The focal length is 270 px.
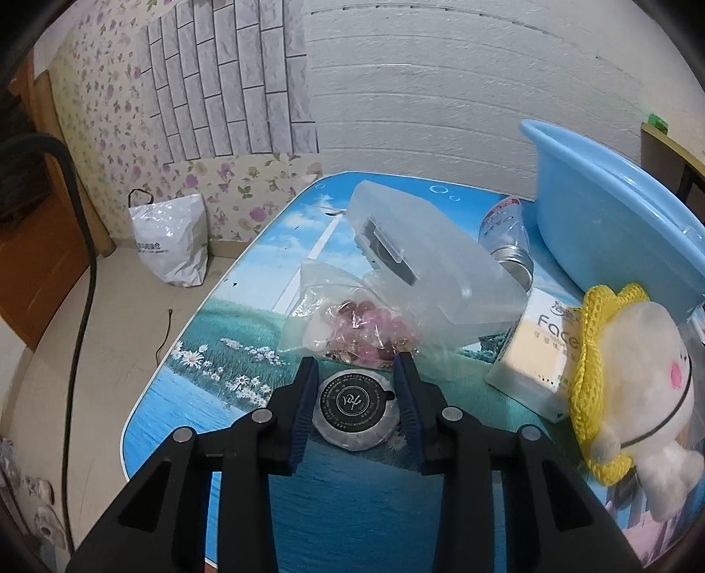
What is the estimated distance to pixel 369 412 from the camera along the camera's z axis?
0.108 metres

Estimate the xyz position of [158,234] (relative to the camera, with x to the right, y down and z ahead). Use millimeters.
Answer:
(-742, -228, 814)

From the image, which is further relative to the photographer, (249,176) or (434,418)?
(249,176)

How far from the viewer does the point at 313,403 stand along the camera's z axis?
0.333 feet

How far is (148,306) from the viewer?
0.907 m

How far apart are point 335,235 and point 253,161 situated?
0.683m

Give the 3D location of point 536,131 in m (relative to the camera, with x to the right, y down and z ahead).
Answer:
(0.122, -0.109, 0.125)

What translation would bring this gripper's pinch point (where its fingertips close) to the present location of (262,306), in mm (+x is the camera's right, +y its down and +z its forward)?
(-56, -27, 31)

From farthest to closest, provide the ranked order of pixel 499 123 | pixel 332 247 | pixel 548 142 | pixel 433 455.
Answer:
1. pixel 499 123
2. pixel 332 247
3. pixel 548 142
4. pixel 433 455

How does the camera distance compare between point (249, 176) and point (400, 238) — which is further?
point (249, 176)

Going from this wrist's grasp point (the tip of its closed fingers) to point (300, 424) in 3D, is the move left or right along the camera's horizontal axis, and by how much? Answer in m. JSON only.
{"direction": "left", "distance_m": 0.017}

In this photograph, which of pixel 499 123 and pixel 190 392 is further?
pixel 499 123

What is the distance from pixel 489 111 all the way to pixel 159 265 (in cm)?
121.8

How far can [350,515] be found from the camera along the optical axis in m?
0.082

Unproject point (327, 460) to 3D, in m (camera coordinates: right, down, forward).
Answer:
(-0.011, 0.071, 0.099)

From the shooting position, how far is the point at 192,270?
929 millimetres

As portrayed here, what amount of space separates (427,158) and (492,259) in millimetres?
565

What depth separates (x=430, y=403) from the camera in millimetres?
83

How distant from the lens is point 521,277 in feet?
0.440

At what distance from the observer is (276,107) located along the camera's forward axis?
0.570 m

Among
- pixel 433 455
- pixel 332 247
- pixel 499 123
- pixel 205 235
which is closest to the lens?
pixel 433 455

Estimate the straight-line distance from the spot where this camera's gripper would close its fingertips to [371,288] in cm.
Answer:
3.9

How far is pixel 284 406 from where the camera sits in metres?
0.082

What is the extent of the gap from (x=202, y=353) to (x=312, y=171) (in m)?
0.681

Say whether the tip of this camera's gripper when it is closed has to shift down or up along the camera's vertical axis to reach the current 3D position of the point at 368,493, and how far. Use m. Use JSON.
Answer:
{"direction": "down", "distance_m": 0.046}

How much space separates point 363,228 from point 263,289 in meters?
0.076

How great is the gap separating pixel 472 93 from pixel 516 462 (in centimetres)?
66.2
